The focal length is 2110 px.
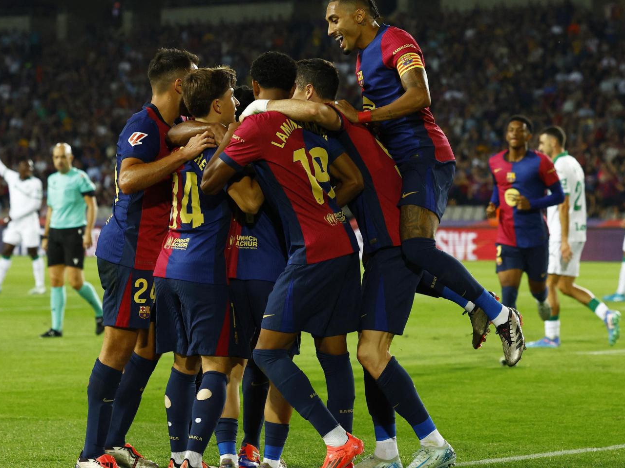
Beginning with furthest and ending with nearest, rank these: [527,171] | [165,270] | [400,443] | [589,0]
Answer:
1. [589,0]
2. [527,171]
3. [400,443]
4. [165,270]

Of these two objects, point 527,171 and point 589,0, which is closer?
point 527,171

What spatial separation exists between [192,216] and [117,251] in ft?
2.93

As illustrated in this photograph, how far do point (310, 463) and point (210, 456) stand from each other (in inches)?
29.5

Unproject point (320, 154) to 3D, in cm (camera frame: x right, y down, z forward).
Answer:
(4, -40, 1066)

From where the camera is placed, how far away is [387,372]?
1090cm

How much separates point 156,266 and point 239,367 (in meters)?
1.15

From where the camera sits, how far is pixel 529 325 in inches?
1075

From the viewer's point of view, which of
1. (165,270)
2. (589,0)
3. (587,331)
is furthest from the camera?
(589,0)

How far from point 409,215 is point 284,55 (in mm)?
1075

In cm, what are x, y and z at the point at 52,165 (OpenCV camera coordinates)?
(-898, -237, 7296)

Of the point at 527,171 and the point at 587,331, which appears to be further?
the point at 587,331

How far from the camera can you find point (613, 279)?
141 feet

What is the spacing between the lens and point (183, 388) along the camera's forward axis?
11.2 meters

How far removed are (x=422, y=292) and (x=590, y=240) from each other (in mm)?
41664

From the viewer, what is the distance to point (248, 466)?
11334 millimetres

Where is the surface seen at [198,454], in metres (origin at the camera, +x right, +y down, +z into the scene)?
(-0.56, 1.09, 10.47)

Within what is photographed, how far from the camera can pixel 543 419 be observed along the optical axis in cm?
1457

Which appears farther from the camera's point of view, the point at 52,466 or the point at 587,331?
the point at 587,331

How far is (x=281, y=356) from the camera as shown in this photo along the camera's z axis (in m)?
10.5

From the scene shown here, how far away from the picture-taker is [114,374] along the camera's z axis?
11323 millimetres

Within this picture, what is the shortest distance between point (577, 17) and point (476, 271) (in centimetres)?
2292

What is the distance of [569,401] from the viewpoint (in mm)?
15978
